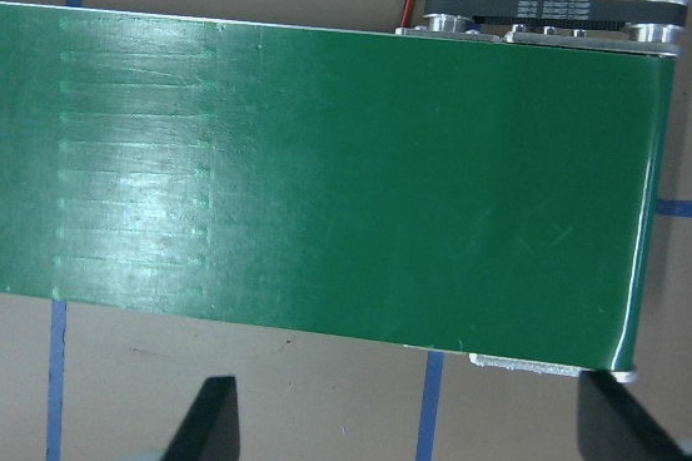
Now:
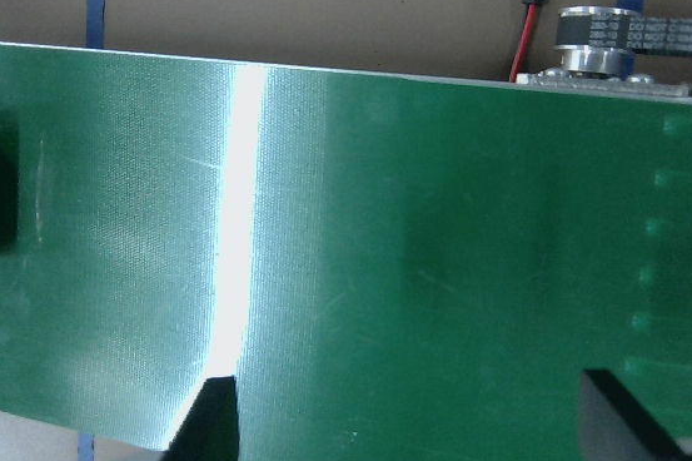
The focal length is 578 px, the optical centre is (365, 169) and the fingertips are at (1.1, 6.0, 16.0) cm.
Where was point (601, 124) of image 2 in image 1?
[448, 59]
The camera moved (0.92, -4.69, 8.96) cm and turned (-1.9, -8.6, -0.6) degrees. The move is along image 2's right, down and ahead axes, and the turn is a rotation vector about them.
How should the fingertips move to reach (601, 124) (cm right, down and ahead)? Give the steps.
Match in image 1: (448, 59)
Lens distortion: small
With the camera's turn undone = (448, 59) rotated by (1.9, 8.6, 0.6) degrees = (541, 36)
Shift in y = 36 - 124 = -88 px
Pixels from centre = 36 - 169 = -133 px
Depth = (focal length * move down - pixels from centre * move ahead) / shift = (578 * (-4.69) - (-133) * 8.96) / (-88) = (-2710.82 - (-1191.68)) / (-88) = -1519.14 / (-88) = 17.3 cm
Right of the camera = (x - centre x) * depth / focal length = (601 - 365) * 17.3 / 578 = 7.1 cm
Down from the camera = (y - centre y) * depth / focal length = (124 - 169) * 17.3 / 578 = -1.3 cm
From the fingertips = (right, down, depth) - fingertips = (7.1, -1.3, 17.3) - (1.1, 6.0, 16.0) = (6.0, -7.3, 1.3) cm
Between the fingers? no
